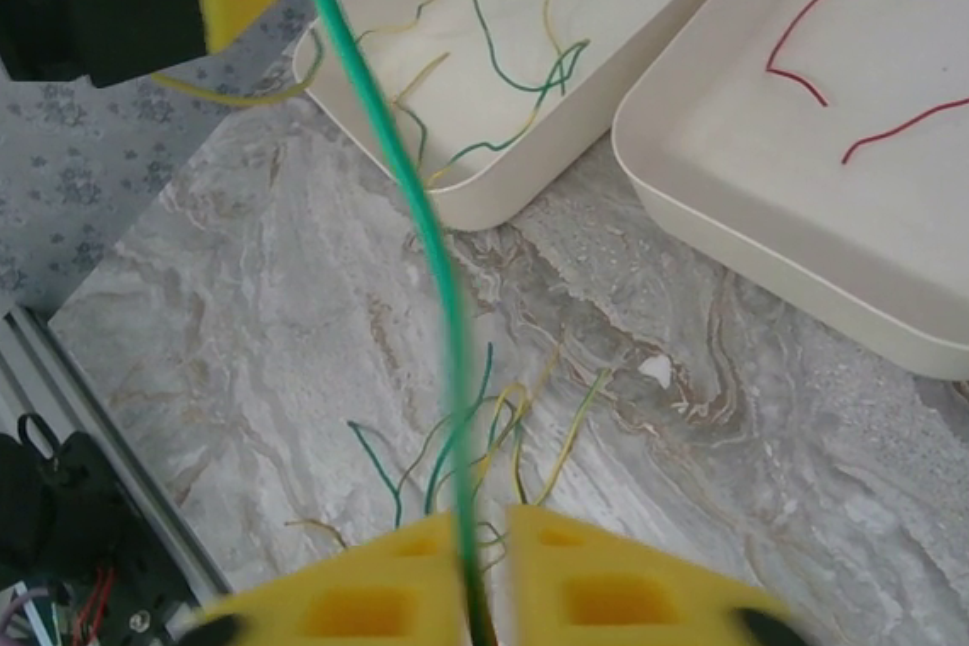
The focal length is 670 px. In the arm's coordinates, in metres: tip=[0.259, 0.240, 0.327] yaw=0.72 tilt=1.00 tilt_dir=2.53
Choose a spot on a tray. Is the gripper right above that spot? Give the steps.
Tray: pixel (895, 245)
Spot straight below the gripper: (699, 623)
Gap right in the image ~ 0.146 m
Gap up in the image ~ 0.192 m
Image right, in the arm's axes = (cos(yaw), sin(yaw)) = (cos(0.72), sin(0.72)) = (0.752, 0.659)
Image up, in the arm's axes = (-sin(yaw), cos(yaw)) = (-0.659, 0.752)
Move = gap right * image right + gap up * image up = 0.146 * (0.752, 0.659) + 0.192 * (-0.659, 0.752) = (-0.017, 0.241) m
New position = tip + move = (0.259, 0.240) + (-0.017, 0.241) = (0.242, 0.481) m
Length of the move = sqrt((-0.017)**2 + 0.241**2) = 0.242 m
Lined up (within 0.02 m)? 0.242 >= 0.02, so no
